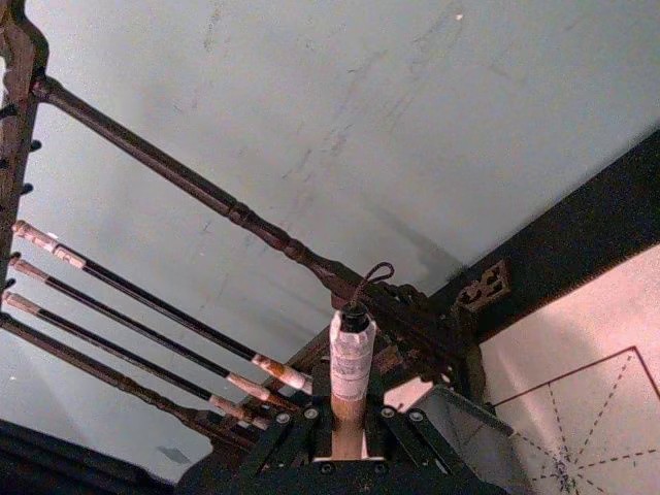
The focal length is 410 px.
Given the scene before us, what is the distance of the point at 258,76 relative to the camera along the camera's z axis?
304mm

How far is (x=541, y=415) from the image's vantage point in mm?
232

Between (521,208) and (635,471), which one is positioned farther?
(521,208)

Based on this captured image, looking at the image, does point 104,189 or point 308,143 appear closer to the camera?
point 308,143

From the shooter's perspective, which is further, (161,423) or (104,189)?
(161,423)

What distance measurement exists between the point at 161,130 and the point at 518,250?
31.7 centimetres

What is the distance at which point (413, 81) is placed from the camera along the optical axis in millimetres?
289

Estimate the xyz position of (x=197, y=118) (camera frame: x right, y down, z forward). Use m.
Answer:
(-0.107, -0.107, 0.333)

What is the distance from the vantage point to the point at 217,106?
0.325m

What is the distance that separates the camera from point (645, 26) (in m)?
0.247

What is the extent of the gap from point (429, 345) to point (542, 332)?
7.3 cm

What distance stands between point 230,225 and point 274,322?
0.481ft

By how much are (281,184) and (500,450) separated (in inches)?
10.18

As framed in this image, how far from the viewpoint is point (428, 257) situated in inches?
15.29

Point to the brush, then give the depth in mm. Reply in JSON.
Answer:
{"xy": [351, 361], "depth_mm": 137}

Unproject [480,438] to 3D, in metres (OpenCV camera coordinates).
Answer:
(0.081, 0.102, 0.215)

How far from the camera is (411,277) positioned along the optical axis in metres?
0.409

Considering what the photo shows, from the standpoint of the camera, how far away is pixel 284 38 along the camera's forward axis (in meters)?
0.284
